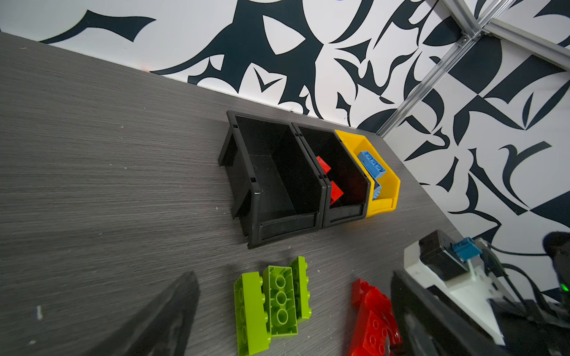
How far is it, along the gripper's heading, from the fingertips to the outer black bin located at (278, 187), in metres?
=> about 0.247m
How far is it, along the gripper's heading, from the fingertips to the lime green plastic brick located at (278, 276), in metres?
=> about 0.096m
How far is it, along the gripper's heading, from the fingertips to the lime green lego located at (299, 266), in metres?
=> about 0.109m
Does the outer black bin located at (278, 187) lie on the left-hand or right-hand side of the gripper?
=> left
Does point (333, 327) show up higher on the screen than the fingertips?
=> no
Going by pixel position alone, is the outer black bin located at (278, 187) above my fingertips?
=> yes
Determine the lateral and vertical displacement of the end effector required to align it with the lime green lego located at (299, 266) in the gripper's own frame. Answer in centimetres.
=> right 1.2cm / down 12.3cm
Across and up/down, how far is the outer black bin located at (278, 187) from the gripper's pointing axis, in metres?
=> left 0.022m / down 0.099m
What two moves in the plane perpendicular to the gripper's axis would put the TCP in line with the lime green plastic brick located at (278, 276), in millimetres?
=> left 15mm / down 123mm
